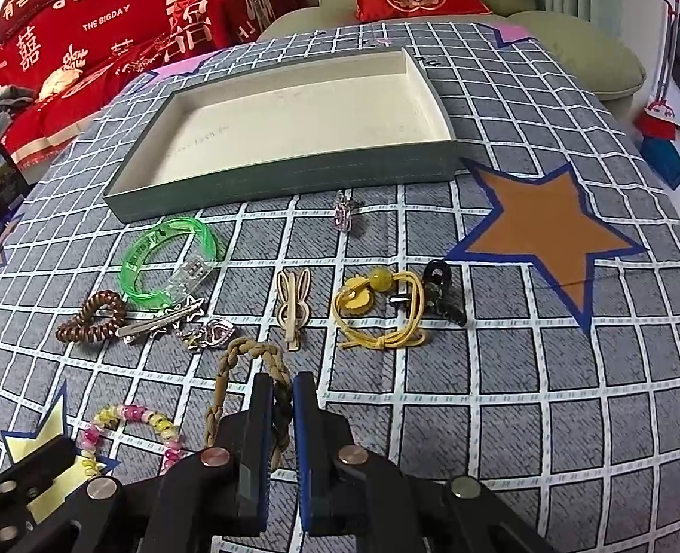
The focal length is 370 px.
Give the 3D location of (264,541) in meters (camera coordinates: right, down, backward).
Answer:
(-0.030, 0.123, -0.136)

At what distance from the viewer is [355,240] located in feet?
0.78

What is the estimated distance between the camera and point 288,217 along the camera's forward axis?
0.843ft

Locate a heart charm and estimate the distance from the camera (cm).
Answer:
(211, 333), 20.4 cm

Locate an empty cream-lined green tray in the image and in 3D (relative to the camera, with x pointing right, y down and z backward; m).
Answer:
(289, 178), at (-0.035, -0.070, -0.255)

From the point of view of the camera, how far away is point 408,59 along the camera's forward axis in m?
0.34

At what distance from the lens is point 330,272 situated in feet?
0.73

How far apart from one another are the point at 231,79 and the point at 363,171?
0.25m

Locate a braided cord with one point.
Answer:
[247, 393]

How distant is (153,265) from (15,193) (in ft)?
2.10

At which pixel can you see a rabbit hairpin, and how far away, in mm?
(295, 306), 210 mm

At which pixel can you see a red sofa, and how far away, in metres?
(122, 23), 1.199 metres

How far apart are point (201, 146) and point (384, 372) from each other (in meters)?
0.28

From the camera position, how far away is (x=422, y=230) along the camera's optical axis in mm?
232

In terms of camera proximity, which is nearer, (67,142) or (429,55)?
(429,55)

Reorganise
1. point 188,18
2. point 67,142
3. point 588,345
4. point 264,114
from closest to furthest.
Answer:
point 588,345 → point 264,114 → point 188,18 → point 67,142

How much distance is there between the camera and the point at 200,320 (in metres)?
0.22

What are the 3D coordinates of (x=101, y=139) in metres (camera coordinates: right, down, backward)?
(-0.339, -0.208, -0.428)

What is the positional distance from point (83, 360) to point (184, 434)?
0.11m

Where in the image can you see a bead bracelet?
(134, 429)

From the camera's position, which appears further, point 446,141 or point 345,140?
point 345,140

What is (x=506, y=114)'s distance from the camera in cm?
30.9

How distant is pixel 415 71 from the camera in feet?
1.08
